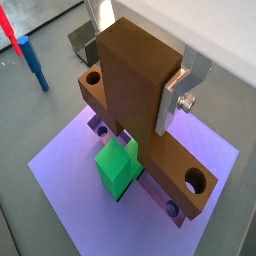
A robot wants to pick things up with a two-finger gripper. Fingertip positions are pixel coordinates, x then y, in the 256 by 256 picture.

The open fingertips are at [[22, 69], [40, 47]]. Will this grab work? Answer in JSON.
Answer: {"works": true}

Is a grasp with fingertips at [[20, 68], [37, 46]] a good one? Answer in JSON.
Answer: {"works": true}

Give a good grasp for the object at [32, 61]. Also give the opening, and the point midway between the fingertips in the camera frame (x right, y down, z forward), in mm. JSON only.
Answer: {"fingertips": [[20, 63], [40, 52]], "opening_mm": 44, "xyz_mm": [-198, -113, 326]}

